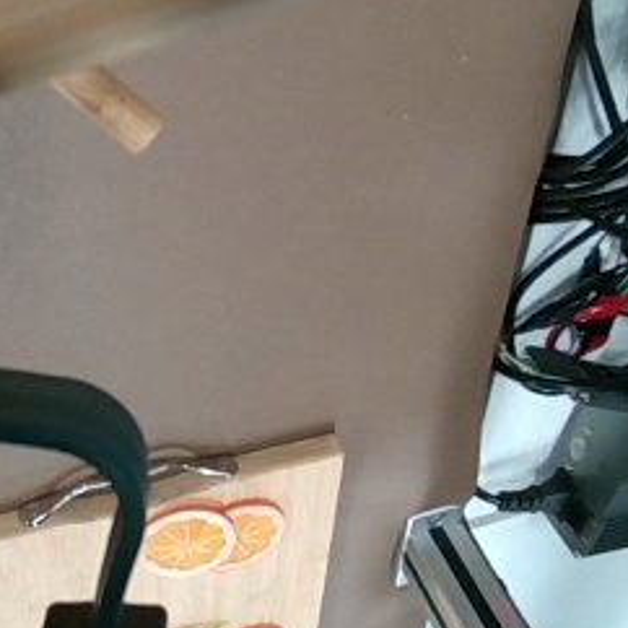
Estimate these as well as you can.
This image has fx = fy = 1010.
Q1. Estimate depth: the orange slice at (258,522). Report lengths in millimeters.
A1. 568

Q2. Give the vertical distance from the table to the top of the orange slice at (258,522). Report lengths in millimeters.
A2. 22

